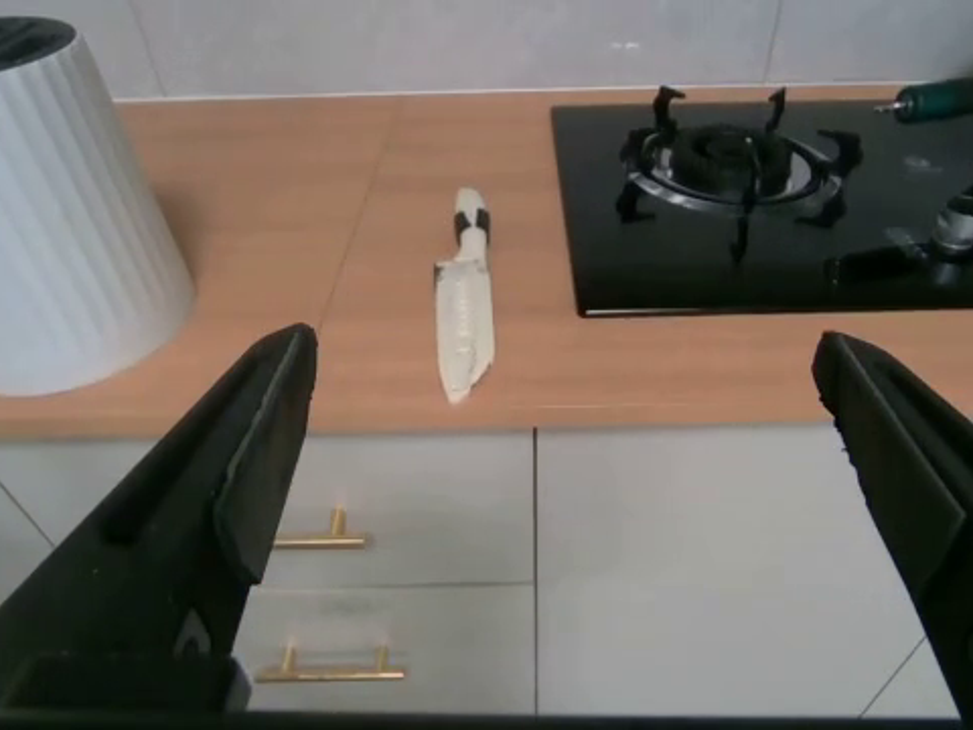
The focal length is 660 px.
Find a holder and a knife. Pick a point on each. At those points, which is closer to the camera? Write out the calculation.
Holder: pixel (17, 203), depth ~ 35.6 cm
Knife: pixel (465, 315), depth ~ 43.5 cm
Compare the depths: 35.6 < 43.5
Closer to the camera: holder
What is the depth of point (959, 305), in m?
0.45
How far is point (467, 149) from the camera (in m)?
0.65
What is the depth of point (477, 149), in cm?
64.9
